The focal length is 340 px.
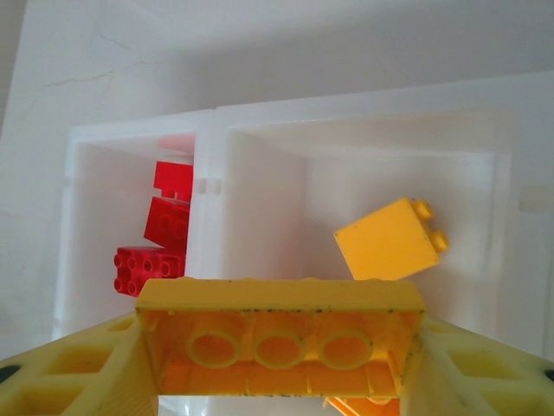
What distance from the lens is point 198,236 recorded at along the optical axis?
0.151 m

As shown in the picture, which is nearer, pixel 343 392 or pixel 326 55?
pixel 343 392

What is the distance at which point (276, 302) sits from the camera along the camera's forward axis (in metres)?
0.077

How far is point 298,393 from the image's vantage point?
0.276 ft

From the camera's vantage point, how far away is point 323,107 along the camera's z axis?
13.1 cm

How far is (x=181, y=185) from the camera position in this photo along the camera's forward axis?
22.3 centimetres

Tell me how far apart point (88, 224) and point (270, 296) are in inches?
7.18

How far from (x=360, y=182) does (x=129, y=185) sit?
0.157 m

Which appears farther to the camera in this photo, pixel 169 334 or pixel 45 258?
pixel 45 258

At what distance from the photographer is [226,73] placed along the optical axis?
248 millimetres

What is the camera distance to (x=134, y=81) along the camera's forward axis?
0.301 metres

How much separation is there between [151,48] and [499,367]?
319 mm

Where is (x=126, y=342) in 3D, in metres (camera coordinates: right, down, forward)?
(-0.032, 0.029, 0.072)

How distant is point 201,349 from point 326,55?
187mm

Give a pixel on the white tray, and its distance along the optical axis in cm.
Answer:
(215, 139), 15.2 cm

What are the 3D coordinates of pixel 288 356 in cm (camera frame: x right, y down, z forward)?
(0.3, 3.5, 8.1)

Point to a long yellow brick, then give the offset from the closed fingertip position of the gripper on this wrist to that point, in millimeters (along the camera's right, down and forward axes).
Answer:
(280, 316), offset (0, -9, -16)

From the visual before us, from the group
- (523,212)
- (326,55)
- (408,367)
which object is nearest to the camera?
(408,367)

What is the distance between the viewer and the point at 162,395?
0.077 meters
